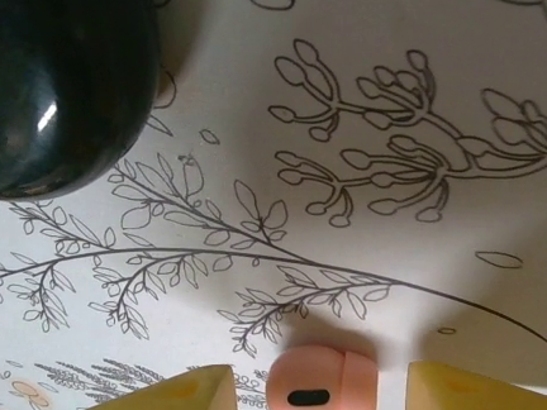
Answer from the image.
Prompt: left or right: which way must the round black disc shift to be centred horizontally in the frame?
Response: right

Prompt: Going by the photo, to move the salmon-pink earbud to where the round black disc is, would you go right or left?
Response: left

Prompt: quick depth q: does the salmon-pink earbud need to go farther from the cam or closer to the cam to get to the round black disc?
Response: closer

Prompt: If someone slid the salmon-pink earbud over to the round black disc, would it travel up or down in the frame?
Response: up

